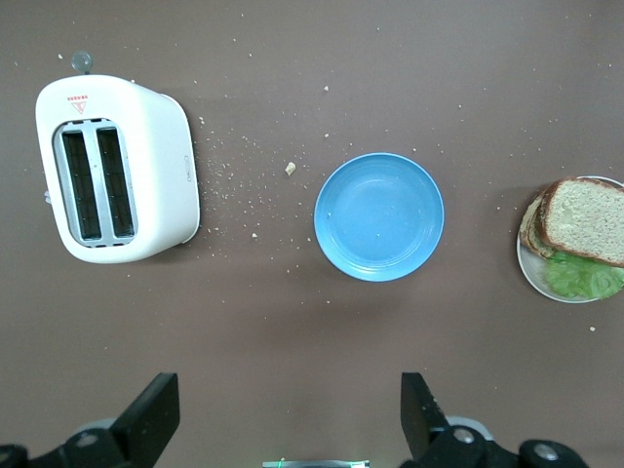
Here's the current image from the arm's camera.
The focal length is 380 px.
Q: Estimate how much forward motion is left before the fingertips draw even with the white toaster at pixel <116, 169>. Tell me briefly.
A: Something like 30.3 centimeters.
Q: In the wrist cam view, is the white toaster at pixel <116, 169> up or down from where the gripper points, and by how much? Tell me briefly.
A: Around 12.0 centimeters up, I think.
Q: Tell me whether the white toaster at pixel <116, 169> is left or right of the end effector. Answer in a sentence.
A: That's left.
